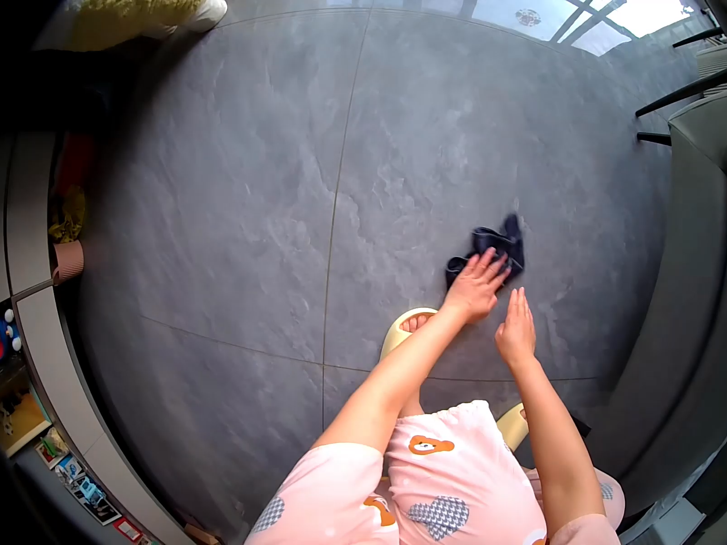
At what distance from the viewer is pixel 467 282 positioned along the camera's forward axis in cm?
49.2

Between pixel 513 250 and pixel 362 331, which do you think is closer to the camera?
pixel 513 250

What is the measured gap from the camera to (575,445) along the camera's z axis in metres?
0.23

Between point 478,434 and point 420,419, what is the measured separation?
0.333 feet

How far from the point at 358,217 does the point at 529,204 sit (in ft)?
1.12

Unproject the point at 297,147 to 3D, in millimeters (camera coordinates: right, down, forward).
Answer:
(-135, -244, 501)

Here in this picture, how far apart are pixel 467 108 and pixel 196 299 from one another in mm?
738

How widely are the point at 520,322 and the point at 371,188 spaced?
1.183 feet

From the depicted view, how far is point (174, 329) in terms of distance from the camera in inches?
25.10

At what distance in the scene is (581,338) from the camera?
0.52 m

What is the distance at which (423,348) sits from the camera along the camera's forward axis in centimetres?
38.1

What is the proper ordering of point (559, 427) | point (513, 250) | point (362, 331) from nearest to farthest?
point (559, 427) < point (513, 250) < point (362, 331)

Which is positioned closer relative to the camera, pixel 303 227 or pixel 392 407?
pixel 392 407

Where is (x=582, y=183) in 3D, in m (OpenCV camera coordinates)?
(0.461, -0.195, 0.440)

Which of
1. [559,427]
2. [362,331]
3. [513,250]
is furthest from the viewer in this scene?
[362,331]

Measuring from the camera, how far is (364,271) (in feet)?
1.79

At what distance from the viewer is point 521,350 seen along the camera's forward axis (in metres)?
0.39

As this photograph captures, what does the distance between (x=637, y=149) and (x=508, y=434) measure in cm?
80.2

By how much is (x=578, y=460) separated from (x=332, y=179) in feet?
1.97

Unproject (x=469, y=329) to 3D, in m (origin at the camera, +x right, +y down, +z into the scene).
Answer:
(0.223, 0.121, 0.555)

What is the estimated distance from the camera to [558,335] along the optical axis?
531 millimetres

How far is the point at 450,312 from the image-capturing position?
1.492 ft

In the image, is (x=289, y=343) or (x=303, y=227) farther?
(x=289, y=343)
